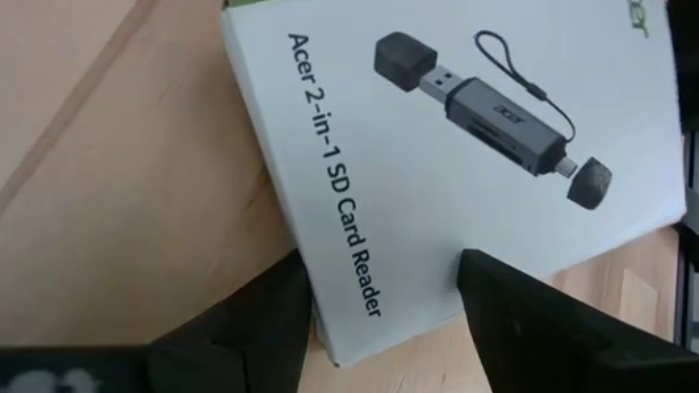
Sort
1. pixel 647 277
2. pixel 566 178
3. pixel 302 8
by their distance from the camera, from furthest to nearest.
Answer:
pixel 647 277 → pixel 566 178 → pixel 302 8

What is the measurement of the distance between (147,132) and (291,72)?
3.8 centimetres

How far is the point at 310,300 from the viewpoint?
9.5 cm

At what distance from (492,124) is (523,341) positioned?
4.9 centimetres

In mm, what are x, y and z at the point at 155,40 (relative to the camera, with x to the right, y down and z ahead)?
(-47, -38, 103)

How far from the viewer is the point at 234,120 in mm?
111

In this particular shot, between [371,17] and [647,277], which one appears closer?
[371,17]

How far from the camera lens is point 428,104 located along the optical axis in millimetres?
96

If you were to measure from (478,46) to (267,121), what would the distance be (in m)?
0.05

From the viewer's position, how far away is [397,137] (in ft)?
0.31

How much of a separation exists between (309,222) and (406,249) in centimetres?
2.4

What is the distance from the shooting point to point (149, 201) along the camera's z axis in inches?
3.82

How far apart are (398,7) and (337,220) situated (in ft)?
0.16

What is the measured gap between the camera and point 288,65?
0.09 metres

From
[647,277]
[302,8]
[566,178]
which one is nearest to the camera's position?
[302,8]

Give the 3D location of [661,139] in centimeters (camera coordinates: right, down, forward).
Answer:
(8.4, -1.5, 11.3)

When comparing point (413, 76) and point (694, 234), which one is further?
point (694, 234)

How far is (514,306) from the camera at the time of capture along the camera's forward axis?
0.257 ft

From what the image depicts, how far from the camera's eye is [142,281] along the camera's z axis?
0.307 ft

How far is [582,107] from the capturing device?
0.347ft

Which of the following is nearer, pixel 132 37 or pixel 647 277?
pixel 132 37

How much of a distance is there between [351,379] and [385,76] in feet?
0.27

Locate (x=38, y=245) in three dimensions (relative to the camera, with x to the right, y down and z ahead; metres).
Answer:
(-0.062, 0.010, 0.085)
